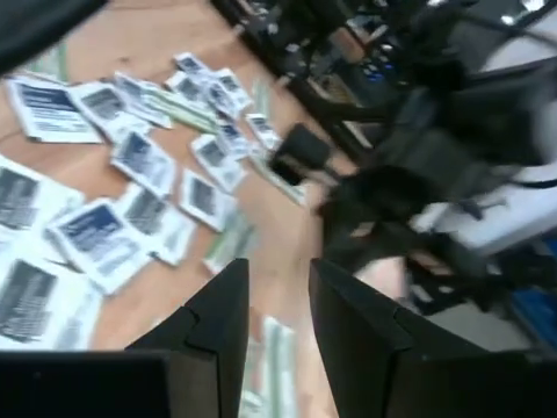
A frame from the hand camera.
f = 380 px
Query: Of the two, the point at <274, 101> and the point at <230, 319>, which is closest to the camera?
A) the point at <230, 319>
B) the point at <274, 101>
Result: A
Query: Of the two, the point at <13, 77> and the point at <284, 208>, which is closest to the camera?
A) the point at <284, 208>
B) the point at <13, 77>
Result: B
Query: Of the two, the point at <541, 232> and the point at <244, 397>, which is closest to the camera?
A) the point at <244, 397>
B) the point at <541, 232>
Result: A
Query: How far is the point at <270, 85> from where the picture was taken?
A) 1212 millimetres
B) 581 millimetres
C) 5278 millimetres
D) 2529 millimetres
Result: B
